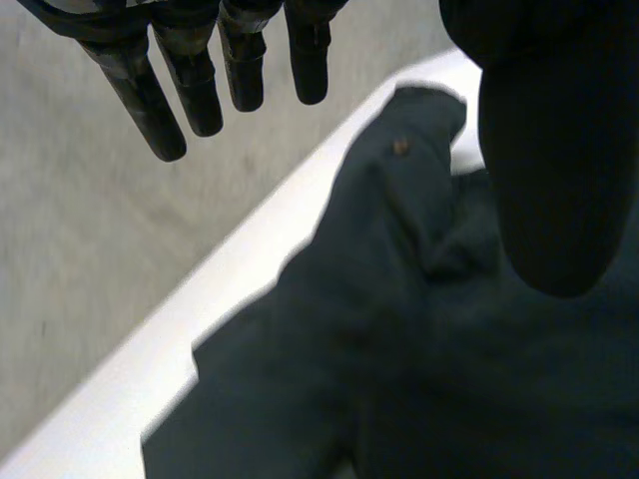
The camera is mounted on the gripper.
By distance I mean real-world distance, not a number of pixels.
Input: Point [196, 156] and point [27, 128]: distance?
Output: Around 238 millimetres.
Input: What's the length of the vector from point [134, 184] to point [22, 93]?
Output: Around 183 millimetres.
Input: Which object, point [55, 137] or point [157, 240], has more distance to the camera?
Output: Point [157, 240].
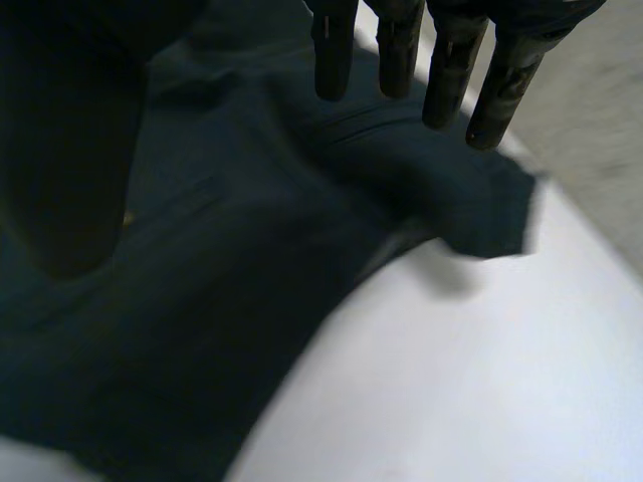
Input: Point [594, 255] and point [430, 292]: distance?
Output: Around 379 millimetres.
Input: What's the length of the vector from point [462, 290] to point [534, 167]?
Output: Around 402 millimetres.
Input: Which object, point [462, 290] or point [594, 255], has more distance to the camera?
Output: Point [594, 255].
